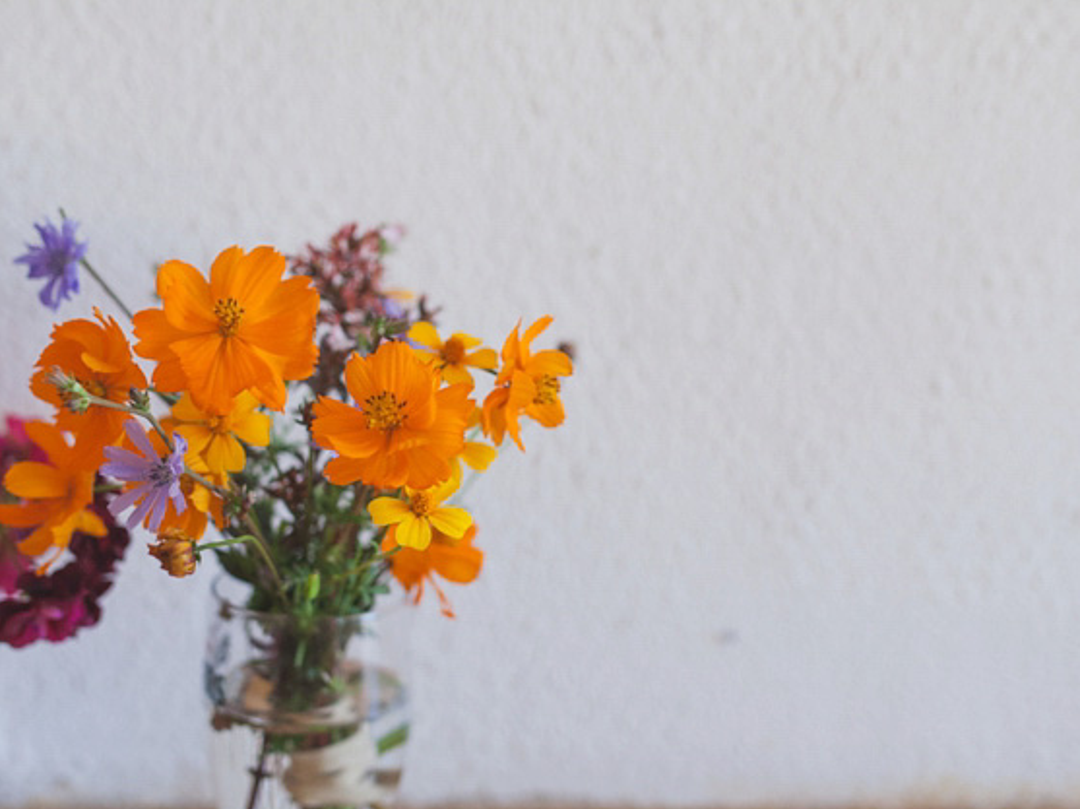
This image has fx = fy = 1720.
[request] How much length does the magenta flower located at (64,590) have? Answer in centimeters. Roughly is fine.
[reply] 6 cm
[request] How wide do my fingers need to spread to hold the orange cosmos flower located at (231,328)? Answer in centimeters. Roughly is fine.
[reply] 6 cm
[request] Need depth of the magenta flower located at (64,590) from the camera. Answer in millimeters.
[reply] 588 mm
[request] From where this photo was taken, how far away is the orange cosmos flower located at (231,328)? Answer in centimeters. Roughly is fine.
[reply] 53 cm
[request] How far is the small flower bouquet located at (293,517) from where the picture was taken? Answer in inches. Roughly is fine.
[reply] 23 in
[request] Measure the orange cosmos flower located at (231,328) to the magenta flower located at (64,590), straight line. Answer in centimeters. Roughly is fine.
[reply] 12 cm
